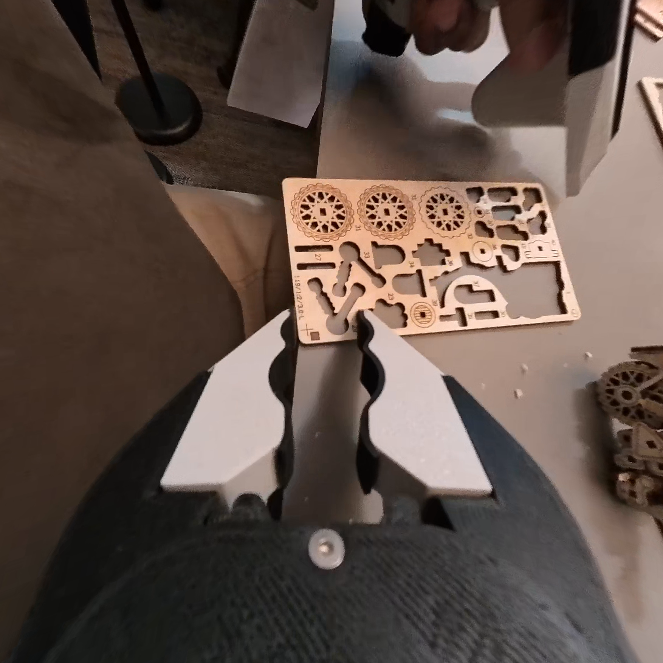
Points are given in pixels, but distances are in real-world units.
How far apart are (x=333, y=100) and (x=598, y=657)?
9.33 inches

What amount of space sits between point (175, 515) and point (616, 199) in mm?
301

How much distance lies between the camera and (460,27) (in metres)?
0.163

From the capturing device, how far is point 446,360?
0.161 metres

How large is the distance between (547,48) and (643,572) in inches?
10.09

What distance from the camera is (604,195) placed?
8.36 inches

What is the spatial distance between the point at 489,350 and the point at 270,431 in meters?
0.139

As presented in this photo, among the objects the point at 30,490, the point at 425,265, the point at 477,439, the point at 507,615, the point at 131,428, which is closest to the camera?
the point at 507,615

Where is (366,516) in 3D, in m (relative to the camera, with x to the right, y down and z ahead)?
(0.016, 0.084, 0.135)

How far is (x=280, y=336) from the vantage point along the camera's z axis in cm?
11.0

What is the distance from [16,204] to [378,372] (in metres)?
0.136

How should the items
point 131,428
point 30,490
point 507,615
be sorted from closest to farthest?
point 507,615 < point 30,490 < point 131,428

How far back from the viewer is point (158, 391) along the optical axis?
5.06 inches

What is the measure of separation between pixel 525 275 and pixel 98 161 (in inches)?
8.93

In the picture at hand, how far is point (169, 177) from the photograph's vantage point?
2.952 ft

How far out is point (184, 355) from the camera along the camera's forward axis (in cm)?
14.1

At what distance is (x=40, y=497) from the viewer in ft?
0.313

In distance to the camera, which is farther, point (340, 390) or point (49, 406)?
point (340, 390)

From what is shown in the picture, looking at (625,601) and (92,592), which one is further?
(625,601)

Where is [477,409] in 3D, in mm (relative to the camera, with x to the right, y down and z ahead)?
(39, 21, 81)

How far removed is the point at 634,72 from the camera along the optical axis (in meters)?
0.251

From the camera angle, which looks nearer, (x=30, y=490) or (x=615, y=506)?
(x=30, y=490)

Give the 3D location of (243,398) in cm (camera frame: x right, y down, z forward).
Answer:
(-2.4, 1.9, 8.3)
